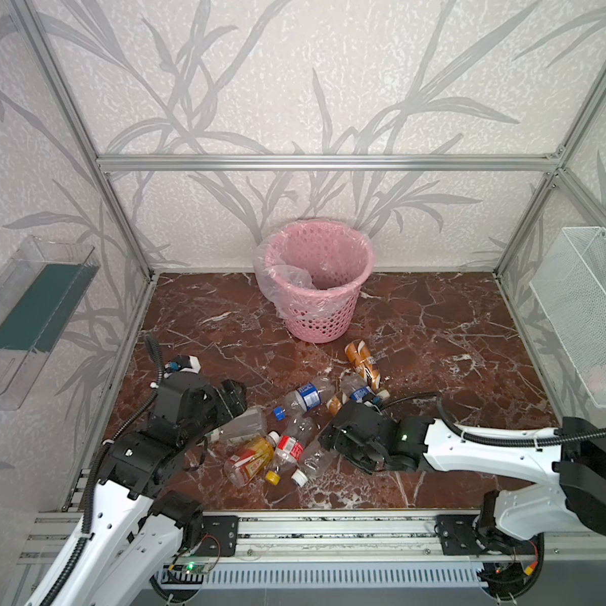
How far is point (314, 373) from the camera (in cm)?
99.7
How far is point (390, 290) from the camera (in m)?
1.19
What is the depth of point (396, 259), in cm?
126.4
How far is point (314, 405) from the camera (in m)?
0.90
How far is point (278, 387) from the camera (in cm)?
97.3
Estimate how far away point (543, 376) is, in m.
1.04
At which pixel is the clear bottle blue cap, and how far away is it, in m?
(310, 396), 0.894 m
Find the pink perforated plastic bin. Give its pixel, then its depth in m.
(315, 270), 1.110 m
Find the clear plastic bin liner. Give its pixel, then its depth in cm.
(302, 266), 108.7 cm
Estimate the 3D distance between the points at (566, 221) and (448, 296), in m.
0.37
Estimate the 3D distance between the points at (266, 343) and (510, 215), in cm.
83.3
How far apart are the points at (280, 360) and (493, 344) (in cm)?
60.8
